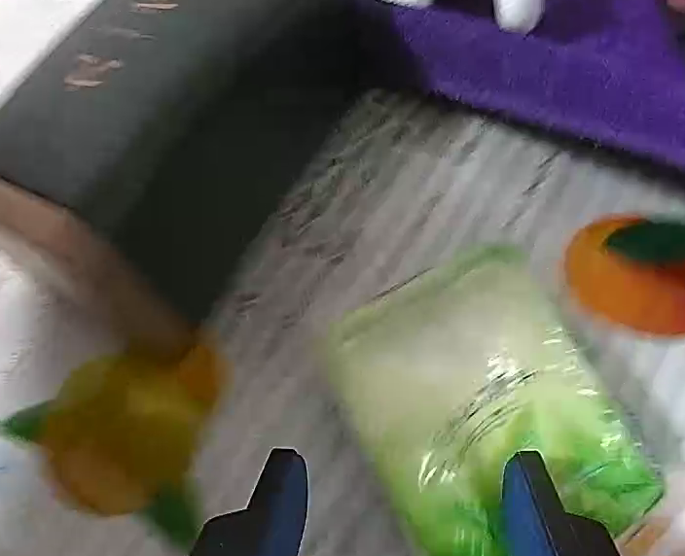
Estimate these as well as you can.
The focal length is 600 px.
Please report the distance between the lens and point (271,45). 15.0 centimeters.
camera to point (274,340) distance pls 16.8 centimeters.
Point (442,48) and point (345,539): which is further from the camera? Point (442,48).
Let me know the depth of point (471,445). 11.6 centimeters.
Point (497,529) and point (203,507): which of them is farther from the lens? Point (203,507).
